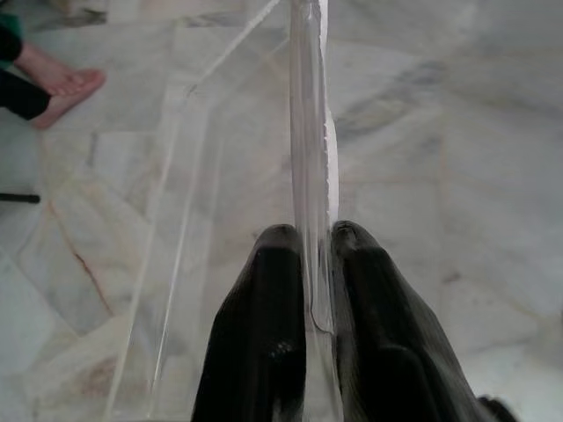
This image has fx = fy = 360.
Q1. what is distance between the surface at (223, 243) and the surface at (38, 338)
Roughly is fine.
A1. I'd say 54 centimetres.

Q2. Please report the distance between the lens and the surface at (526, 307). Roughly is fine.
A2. Maybe 61 centimetres.

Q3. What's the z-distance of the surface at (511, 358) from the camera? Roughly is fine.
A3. The surface at (511, 358) sits about 60 centimetres away.

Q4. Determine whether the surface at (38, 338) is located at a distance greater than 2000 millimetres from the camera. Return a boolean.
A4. False

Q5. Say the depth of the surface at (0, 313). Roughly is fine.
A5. The depth is 92 centimetres.

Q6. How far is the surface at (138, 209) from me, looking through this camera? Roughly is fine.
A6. Its depth is about 87 centimetres.

